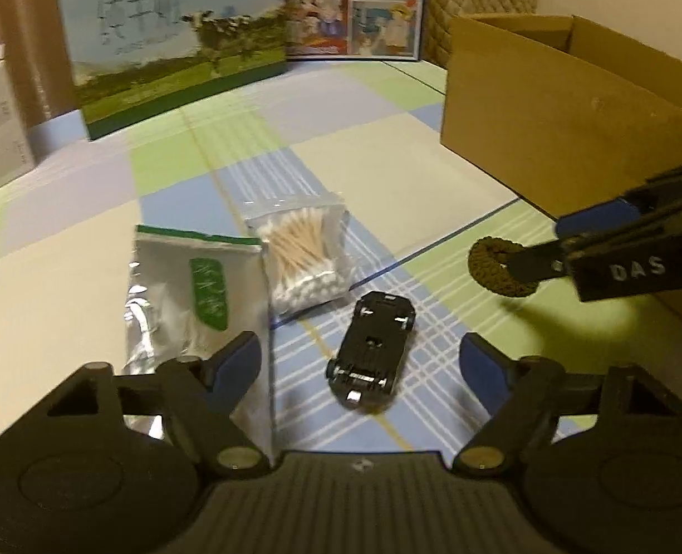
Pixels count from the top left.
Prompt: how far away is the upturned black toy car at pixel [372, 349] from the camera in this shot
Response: ~20.3 centimeters.

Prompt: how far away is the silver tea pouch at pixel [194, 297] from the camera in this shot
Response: ~19.4 centimeters.

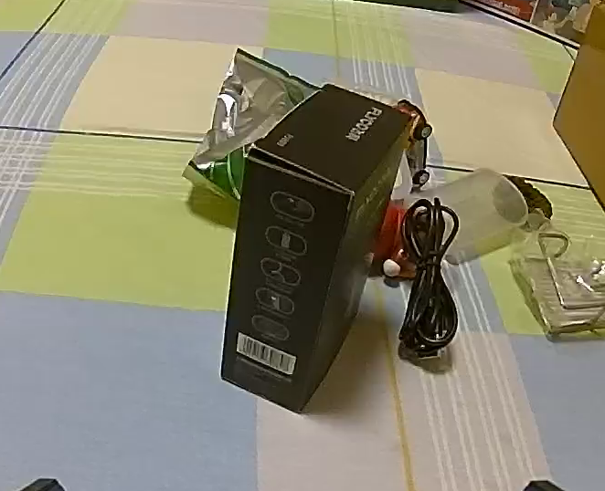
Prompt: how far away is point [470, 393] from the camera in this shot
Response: ~34.7 centimeters.

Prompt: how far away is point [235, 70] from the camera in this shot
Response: ~51.7 centimeters.

